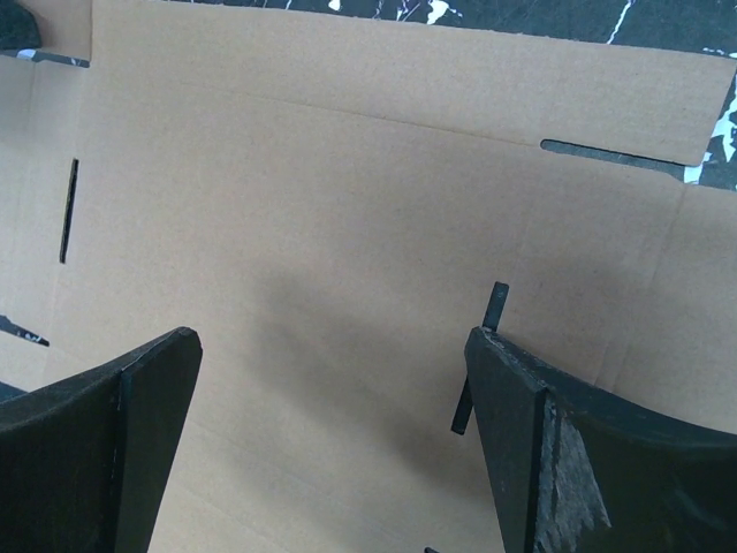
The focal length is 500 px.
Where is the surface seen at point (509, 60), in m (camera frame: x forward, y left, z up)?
(0.147, -0.041, 0.063)

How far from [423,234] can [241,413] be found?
99 mm

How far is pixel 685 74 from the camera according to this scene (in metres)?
0.13

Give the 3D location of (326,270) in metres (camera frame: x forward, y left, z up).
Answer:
(0.174, 0.015, 0.002)

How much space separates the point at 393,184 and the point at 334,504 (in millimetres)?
113

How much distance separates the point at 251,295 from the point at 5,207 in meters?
0.16

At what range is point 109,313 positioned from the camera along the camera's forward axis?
22.0 centimetres

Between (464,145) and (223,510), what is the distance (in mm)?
166

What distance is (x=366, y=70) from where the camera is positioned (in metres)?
0.17

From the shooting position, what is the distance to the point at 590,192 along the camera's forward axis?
0.458 ft

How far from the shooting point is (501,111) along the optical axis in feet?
0.49

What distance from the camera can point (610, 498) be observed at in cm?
6.9

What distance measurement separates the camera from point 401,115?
16.1cm

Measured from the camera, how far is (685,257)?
0.13 meters

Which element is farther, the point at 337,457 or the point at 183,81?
the point at 183,81

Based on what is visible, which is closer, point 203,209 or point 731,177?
point 731,177

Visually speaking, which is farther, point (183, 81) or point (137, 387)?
point (183, 81)

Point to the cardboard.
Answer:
(328, 230)
